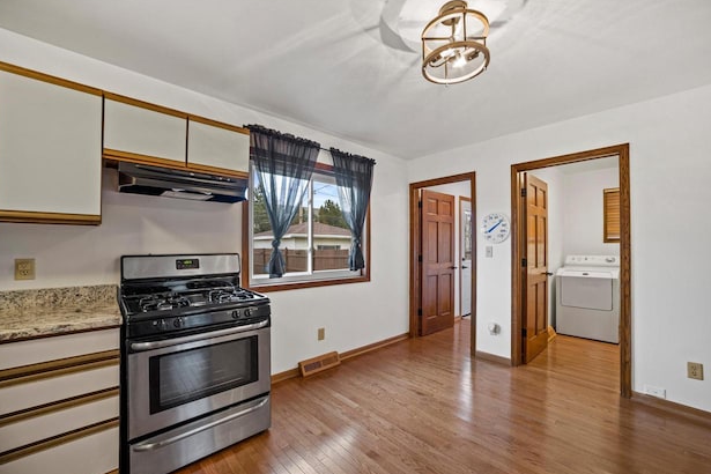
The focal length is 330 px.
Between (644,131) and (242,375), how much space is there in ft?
11.9

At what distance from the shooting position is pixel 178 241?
250cm

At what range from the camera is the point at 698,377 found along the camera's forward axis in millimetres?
2379

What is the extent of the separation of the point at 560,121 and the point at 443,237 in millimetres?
2194

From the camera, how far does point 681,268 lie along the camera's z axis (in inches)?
96.9

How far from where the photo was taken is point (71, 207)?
1844 millimetres

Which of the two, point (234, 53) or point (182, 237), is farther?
point (182, 237)

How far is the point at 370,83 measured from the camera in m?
2.41

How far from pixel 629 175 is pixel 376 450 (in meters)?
2.95

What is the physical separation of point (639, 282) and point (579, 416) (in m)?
1.21

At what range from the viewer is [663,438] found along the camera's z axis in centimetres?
212

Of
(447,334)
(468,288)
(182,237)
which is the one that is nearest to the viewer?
(182,237)

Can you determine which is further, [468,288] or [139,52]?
[468,288]

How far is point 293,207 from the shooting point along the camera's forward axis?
10.1 ft

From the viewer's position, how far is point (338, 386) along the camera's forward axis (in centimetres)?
293

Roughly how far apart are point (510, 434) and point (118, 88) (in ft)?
11.6

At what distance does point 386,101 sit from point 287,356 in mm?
2466

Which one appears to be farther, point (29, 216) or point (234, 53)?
point (234, 53)

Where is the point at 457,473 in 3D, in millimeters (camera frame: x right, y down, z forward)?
(576, 1334, 1819)

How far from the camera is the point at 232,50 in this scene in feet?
6.67

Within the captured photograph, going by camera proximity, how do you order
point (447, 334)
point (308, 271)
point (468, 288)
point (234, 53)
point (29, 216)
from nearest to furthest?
point (29, 216) → point (234, 53) → point (308, 271) → point (447, 334) → point (468, 288)

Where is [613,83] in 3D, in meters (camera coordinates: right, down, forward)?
(1.90, -1.13, 2.36)

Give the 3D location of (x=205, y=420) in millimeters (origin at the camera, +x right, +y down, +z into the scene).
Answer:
(-907, 1109, 1978)
